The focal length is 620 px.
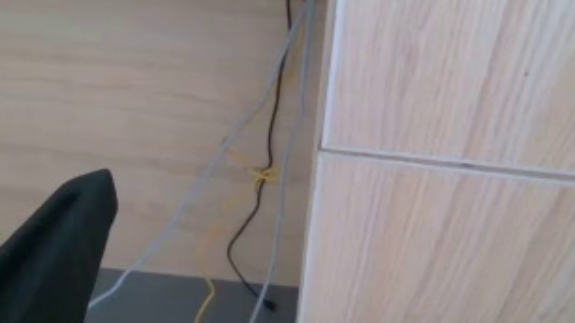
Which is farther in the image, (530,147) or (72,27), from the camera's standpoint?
(72,27)

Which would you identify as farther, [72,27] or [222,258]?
[222,258]

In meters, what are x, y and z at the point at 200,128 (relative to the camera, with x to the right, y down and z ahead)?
(-0.148, -0.052, 1.078)

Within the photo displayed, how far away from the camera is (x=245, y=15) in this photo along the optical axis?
3.043 ft

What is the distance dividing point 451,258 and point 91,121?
820 mm

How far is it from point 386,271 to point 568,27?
215 millimetres

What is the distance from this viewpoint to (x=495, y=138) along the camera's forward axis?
1.158 feet

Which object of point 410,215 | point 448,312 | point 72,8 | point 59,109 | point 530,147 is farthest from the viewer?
point 59,109

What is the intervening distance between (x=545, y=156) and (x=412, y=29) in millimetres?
116

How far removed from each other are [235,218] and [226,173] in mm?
120

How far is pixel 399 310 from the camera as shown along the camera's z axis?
0.481 m

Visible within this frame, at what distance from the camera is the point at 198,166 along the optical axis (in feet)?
3.730

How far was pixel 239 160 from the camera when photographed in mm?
1112

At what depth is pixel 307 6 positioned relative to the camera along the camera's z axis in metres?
0.881

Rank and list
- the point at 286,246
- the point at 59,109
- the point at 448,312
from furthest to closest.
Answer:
the point at 286,246
the point at 59,109
the point at 448,312

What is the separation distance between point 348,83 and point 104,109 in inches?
32.13

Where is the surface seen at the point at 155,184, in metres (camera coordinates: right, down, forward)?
(-0.248, 0.048, 1.183)

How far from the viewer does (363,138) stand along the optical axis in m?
0.365

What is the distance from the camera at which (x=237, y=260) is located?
50.89 inches

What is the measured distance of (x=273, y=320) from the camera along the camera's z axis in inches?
49.79

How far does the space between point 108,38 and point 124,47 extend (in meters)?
0.028

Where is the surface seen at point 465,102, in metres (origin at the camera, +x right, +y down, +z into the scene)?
(0.096, -0.031, 0.339)

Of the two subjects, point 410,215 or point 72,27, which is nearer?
point 410,215
